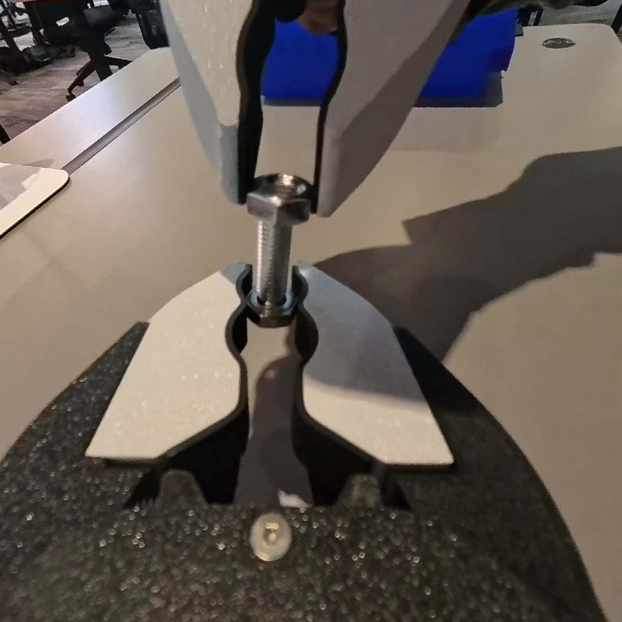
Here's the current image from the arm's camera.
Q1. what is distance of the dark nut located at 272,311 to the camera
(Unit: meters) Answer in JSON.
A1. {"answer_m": 0.11}

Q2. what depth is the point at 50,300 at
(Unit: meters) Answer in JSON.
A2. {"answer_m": 0.26}

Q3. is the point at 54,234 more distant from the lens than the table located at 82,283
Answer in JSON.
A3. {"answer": true}

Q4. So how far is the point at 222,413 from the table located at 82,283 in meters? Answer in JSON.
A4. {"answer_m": 0.26}

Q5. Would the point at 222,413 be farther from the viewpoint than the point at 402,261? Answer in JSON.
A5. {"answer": false}

